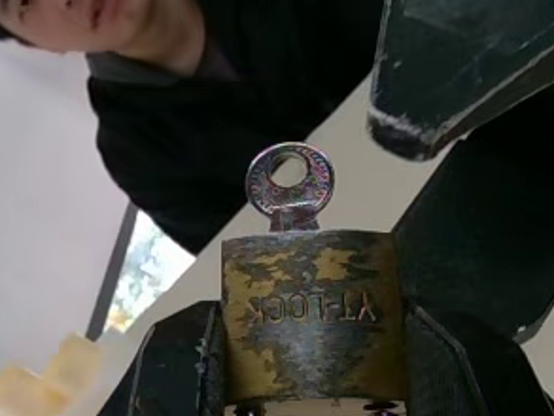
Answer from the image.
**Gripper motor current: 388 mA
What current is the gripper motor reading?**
The gripper motor current reads 388 mA.

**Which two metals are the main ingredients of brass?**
Copper and zinc

**How far away from the viewer does the surface at 220,364 sit?**
approximately 0.089 m

**What's farther from the viewpoint: the padlock located at 311,320 or the key located at 292,186?**
the key

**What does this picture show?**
A worn brass-coloured padlock with a key in it sits between dark gripper jaws, while a person in dark clothing is partly visible behind it.

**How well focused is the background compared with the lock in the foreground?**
The background is blurrier than the lock, which is fairly sharp.

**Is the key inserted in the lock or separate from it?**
Inserted in the lock

**Where along the depth axis is the surface at 532,69, counting from the camera?**
approximately 0.074 m

